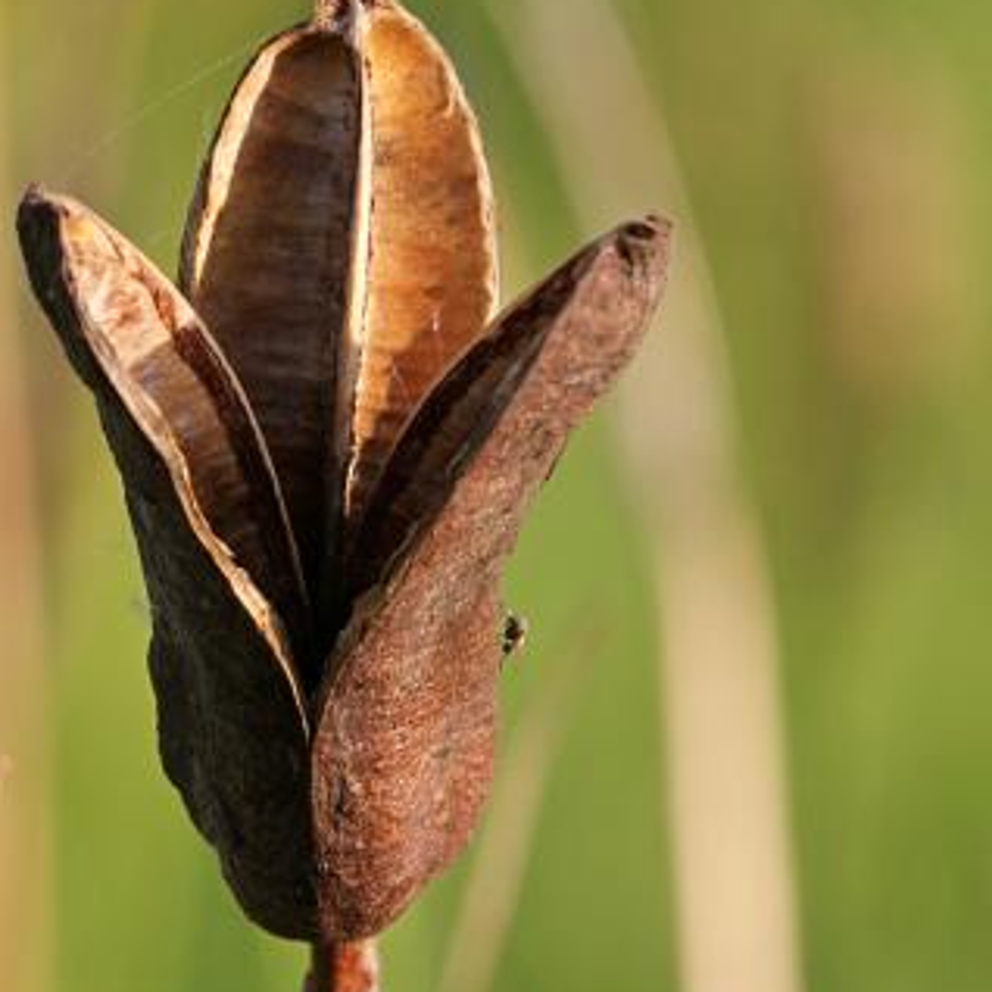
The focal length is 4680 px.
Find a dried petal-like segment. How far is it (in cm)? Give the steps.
Location: (198, 634)
Opposite edges: (42, 204), (304, 934)
Size in the image = sqrt((304 - 42)^2 + (934 - 204)^2) = 776 px
Real size ≈ 3.7 cm
Depth = focal length * real size / size in the image = 4680 * 3.7 / 776 = 22.3 cm
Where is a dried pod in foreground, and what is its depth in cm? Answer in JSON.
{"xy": [338, 457], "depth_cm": 23.3}
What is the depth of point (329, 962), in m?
0.226
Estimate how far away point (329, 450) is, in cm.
23.5
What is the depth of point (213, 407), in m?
0.227
